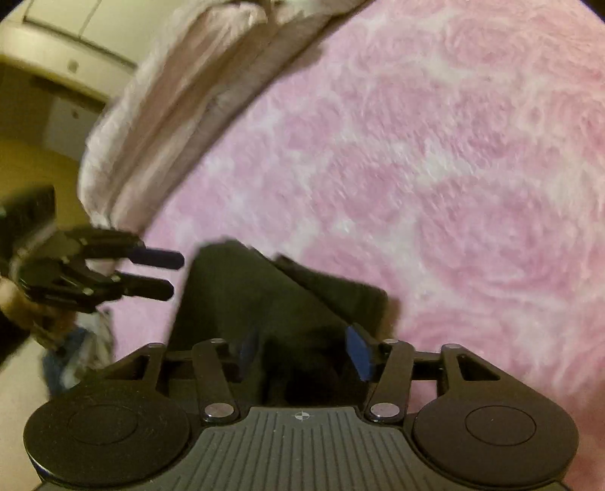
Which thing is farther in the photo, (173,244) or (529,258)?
(173,244)

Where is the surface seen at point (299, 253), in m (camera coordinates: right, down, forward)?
(0.006, -0.015, 0.336)

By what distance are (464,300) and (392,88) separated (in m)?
0.26

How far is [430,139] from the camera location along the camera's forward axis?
23.6 centimetres

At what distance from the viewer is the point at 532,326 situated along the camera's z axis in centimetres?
14.9

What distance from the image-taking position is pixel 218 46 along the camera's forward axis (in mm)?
390

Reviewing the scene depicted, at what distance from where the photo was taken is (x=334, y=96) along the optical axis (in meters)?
0.36

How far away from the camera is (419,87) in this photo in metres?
0.25

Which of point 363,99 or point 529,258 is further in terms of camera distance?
point 363,99

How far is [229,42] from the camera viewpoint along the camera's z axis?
0.38 metres

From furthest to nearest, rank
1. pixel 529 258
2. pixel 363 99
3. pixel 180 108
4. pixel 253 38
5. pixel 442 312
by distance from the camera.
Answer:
pixel 180 108, pixel 253 38, pixel 363 99, pixel 442 312, pixel 529 258

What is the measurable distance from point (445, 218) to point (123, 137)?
65.6 cm

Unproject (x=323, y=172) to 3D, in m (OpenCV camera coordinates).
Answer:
(0.036, -0.117, 0.340)

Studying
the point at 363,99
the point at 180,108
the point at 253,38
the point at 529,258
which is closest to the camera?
the point at 529,258

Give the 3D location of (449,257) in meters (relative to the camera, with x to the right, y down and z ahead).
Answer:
(0.129, -0.007, 0.210)

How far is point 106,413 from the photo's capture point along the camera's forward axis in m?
0.05

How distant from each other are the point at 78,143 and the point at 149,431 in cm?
337.8

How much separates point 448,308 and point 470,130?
0.17 meters

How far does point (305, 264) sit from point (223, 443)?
28.2 centimetres

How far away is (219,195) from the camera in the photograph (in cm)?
52.1

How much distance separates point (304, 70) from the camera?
17.21 inches

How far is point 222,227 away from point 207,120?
0.850 feet
